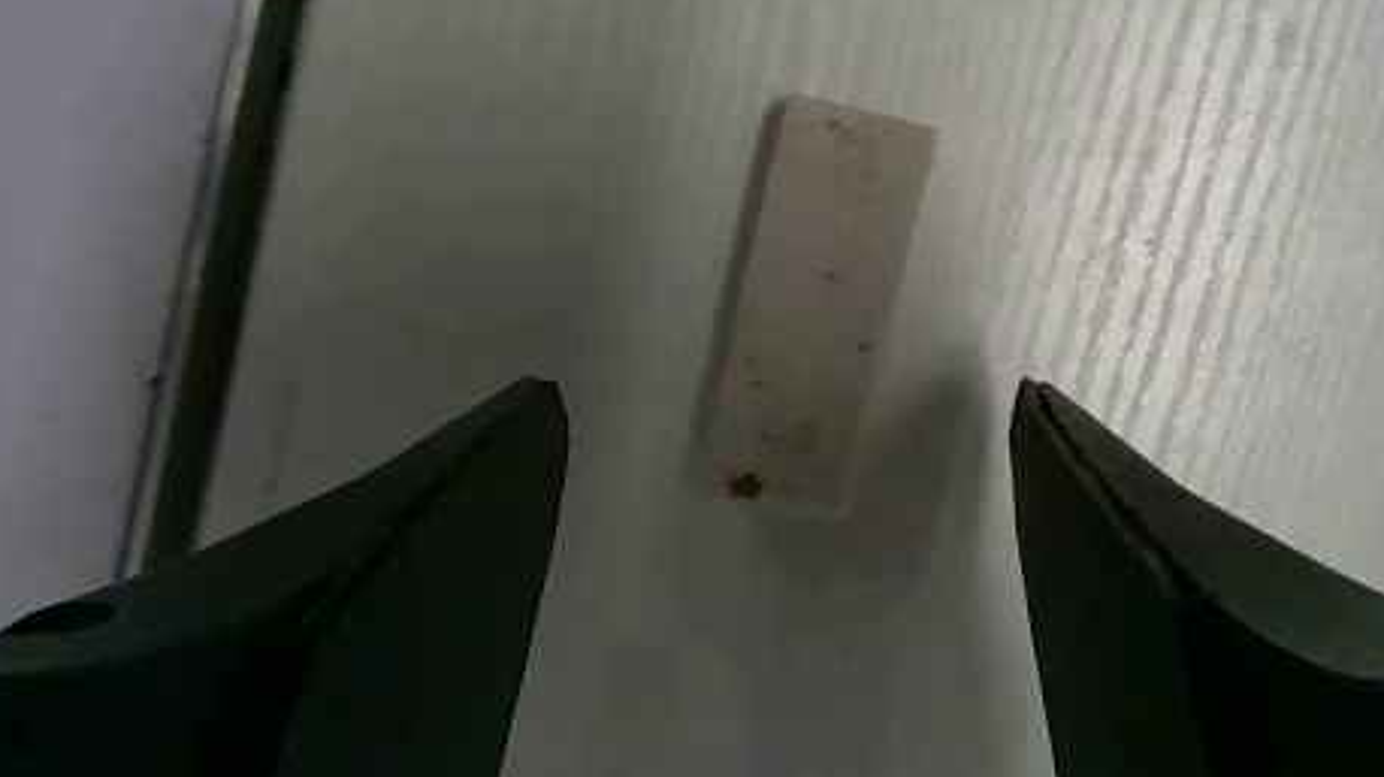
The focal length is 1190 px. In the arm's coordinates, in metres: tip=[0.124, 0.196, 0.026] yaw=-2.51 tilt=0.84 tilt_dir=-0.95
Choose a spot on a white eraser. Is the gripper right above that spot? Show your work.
White eraser: pixel (838, 213)
Where the gripper would land: (787, 393)
Error right in the picture ~ 0.006 m
Error up in the picture ~ 0.025 m
Picture right, in the arm's axes = (cos(yaw), sin(yaw)) = (cos(-2.51), sin(-2.51)) = (-0.807, -0.590)
Picture up, in the arm's axes = (-sin(yaw), cos(yaw)) = (0.590, -0.807)
Move = error right * picture right + error up * picture up = 0.006 * (-0.807, -0.590) + 0.025 * (0.590, -0.807) = (0.010, -0.024) m
New position = tip + move = (0.124, 0.196) + (0.010, -0.024) = (0.134, 0.172) m
Distance to move = sqrt(0.010**2 + (-0.024)**2) = 0.026 m
Lined up (within 0.02 m)? 0.026 >= 0.02, so no
